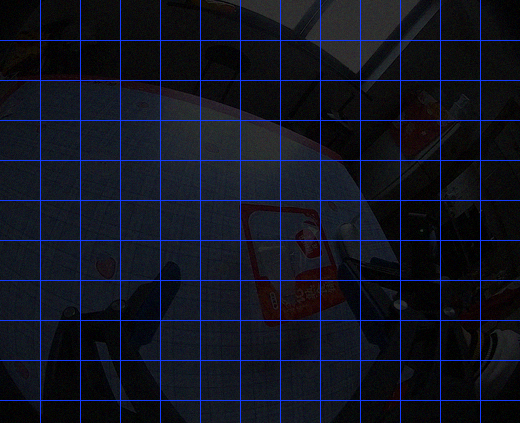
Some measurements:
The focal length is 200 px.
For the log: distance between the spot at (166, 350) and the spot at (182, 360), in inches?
0.7 in.

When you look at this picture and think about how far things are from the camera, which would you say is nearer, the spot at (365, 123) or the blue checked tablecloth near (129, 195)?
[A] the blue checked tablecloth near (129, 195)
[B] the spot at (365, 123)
[A]

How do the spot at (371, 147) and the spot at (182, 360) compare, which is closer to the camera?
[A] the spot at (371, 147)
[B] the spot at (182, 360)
[B]

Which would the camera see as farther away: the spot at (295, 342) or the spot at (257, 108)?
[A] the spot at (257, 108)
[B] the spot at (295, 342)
[A]

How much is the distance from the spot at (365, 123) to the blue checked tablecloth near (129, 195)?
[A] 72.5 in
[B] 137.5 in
[A]

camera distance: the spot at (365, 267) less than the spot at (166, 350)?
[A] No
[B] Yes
[A]

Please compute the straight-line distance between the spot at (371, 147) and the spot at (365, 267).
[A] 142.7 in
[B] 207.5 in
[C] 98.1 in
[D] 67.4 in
[D]

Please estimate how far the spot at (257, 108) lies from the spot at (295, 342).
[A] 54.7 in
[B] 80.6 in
[A]

